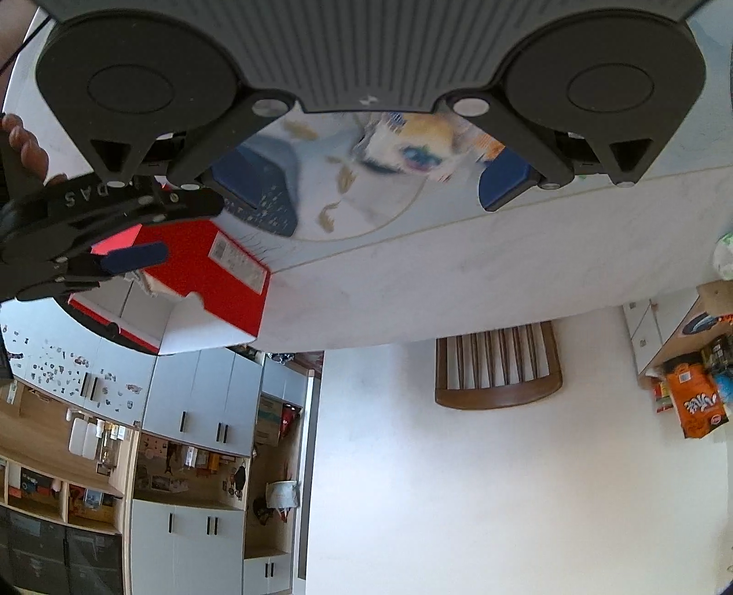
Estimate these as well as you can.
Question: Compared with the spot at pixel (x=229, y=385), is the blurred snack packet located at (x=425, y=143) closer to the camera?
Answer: Yes.

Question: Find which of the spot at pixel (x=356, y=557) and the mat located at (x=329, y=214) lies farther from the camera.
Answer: the spot at pixel (x=356, y=557)

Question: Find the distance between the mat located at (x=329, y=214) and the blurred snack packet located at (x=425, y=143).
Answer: The distance is about 165 millimetres.

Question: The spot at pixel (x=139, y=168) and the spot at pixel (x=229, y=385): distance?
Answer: roughly 2642 millimetres

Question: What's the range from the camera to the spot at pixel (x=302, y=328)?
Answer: Roughly 658 millimetres.

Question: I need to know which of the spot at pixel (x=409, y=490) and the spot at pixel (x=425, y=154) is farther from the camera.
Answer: The farther one is the spot at pixel (x=409, y=490).

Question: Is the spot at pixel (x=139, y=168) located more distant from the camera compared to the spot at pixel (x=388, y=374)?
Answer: No.

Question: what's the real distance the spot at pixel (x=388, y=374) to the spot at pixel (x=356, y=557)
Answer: Looks like 780 millimetres.

